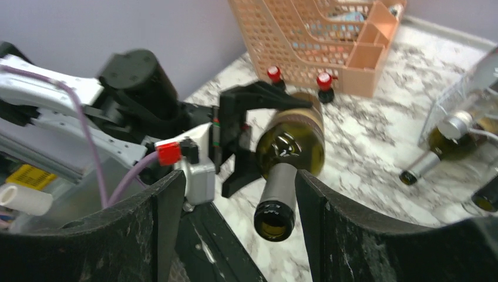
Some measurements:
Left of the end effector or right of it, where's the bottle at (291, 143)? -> right
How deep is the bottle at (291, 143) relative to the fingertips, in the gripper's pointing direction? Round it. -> That'd be 8 cm.
